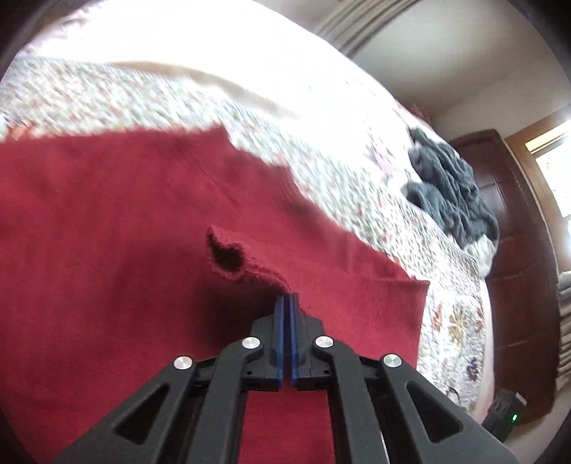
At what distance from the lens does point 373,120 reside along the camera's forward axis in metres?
0.560

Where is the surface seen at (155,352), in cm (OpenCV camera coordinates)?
(-10.3, 8.6, 13.4)

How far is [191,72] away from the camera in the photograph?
0.249 m

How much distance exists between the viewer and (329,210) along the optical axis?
320 mm

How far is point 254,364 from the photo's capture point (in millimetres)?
70

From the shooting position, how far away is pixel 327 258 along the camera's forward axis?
268mm

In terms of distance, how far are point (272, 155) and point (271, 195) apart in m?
0.075

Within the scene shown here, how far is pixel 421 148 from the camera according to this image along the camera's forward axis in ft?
2.146

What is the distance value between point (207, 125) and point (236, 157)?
0.064m

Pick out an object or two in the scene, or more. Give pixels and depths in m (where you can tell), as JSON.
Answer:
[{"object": "green light", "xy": [514, 417]}, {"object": "sleeve cuff", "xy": [243, 264]}, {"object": "dark wooden wardrobe", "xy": [518, 243]}, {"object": "grey fleece garment", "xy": [450, 189], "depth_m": 0.606}, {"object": "dark red knit sweater", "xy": [107, 221], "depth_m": 0.139}]

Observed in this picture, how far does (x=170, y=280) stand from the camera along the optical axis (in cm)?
16.1

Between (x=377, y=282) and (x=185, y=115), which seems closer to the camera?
(x=185, y=115)

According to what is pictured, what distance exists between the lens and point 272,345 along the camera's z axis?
0.264 ft

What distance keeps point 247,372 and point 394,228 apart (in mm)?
377

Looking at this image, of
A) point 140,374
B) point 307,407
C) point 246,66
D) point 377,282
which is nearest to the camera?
point 140,374

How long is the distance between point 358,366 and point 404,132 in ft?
3.036

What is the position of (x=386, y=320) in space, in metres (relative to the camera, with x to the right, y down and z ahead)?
(0.137, 0.105, 0.263)

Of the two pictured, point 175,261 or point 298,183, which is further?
point 298,183
